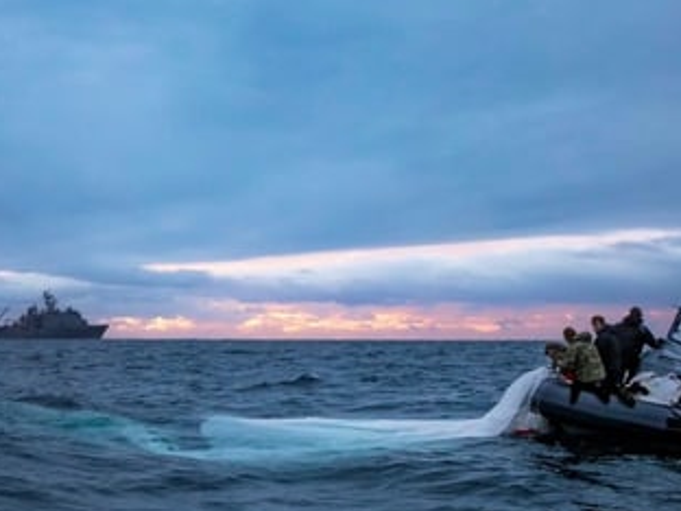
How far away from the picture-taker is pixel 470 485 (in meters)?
16.4

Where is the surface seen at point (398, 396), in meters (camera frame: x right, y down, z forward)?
(2.13, 5.25, 39.61)

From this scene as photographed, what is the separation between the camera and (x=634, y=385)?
874 inches

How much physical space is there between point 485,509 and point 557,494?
6.03ft

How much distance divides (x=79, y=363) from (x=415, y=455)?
199 feet

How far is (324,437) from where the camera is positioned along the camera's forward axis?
21.9m

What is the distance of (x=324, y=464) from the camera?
18.4m

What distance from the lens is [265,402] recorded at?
3528cm

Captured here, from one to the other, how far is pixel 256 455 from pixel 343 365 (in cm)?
5842

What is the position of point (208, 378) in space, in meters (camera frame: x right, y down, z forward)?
(-6.79, 6.34, 53.97)

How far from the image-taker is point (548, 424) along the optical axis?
23070 millimetres

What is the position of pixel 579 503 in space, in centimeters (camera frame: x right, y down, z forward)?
(334, 348, 1511)

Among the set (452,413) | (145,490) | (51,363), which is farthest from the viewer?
(51,363)

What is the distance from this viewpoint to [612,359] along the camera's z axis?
21578 millimetres

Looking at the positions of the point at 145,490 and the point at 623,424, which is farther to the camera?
the point at 623,424

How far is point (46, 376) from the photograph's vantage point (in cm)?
5453

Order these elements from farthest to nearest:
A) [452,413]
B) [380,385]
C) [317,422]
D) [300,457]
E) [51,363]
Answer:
[51,363] > [380,385] > [452,413] > [317,422] > [300,457]

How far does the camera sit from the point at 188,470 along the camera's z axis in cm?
1761

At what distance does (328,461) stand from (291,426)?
5.51 meters

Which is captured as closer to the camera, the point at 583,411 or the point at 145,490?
the point at 145,490

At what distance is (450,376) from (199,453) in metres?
39.8

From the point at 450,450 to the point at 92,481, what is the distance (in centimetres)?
712

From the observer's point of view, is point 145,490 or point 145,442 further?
point 145,442
